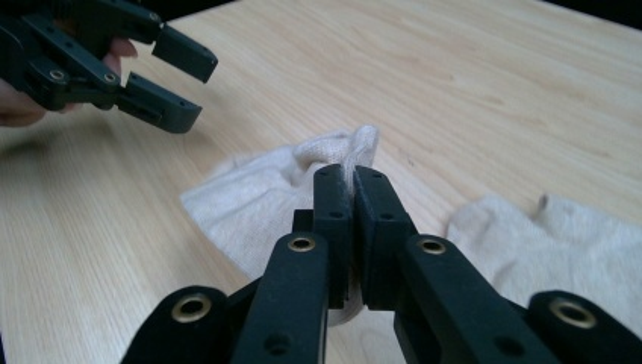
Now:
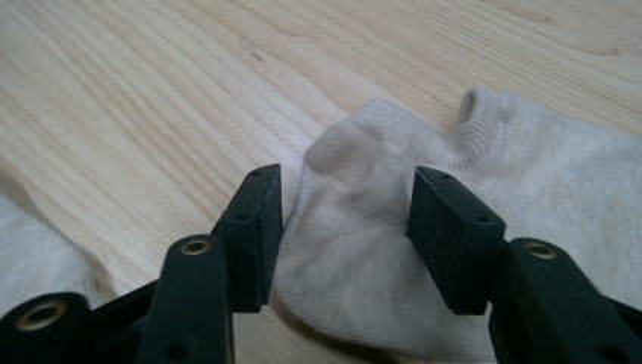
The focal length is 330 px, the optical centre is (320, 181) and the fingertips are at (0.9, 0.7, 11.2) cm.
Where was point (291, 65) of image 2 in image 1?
[433, 171]
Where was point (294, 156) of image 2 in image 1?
[436, 221]
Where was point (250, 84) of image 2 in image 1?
[410, 180]
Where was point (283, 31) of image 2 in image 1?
[425, 148]
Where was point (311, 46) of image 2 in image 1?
[444, 159]
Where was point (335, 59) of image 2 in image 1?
[460, 169]
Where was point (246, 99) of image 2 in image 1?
[409, 189]
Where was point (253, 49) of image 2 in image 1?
[408, 157]
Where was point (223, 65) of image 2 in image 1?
[390, 166]
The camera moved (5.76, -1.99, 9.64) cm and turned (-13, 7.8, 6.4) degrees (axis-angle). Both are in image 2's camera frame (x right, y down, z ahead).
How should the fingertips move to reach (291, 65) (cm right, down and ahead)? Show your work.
Match in image 1: (433, 171)
Lens distortion: small
Corrected for the turn = (433, 171) rotated by (13, -7.8, -6.4) degrees = (382, 86)
Parallax in x = 382 - 291 = 91 px
Pixels from centre = 382 - 320 = 62 px
Depth = (focal length * move right - pixels from centre * move ahead) / parallax = (330 * 5.76 - 62 * 9.64) / 91 = (1900.8 - 597.68) / 91 = 1303.12 / 91 = 14.3 cm
Right of the camera = (x - centre x) * depth / focal length = (291 - 320) * 14.3 / 330 = -1.3 cm
Down from the camera = (y - centre y) * depth / focal length = (65 - 181) * 14.3 / 330 = -5.0 cm
From the fingertips = (right, down, depth) - fingertips = (-1.3, -5.0, 14.3) - (0.9, 0.7, 11.2) = (-2.2, -5.7, 3.1) cm
Between the fingers? no
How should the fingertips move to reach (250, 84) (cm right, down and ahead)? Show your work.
Match in image 1: (410, 180)
Lens distortion: small
Corrected for the turn = (410, 180) rotated by (13, -7.8, -6.4) degrees = (360, 97)
Parallax in x = 360 - 250 = 110 px
Pixels from centre = 360 - 320 = 40 px
Depth = (focal length * move right - pixels from centre * move ahead) / parallax = (330 * 5.76 - 40 * 9.64) / 110 = (1900.8 - 385.6) / 110 = 1515.2 / 110 = 13.8 cm
Right of the camera = (x - centre x) * depth / focal length = (250 - 320) * 13.8 / 330 = -2.9 cm
Down from the camera = (y - centre y) * depth / focal length = (84 - 181) * 13.8 / 330 = -4.1 cm
From the fingertips = (right, down, depth) - fingertips = (-2.9, -4.1, 13.8) - (0.9, 0.7, 11.2) = (-3.8, -4.8, 2.6) cm
Between the fingers? no
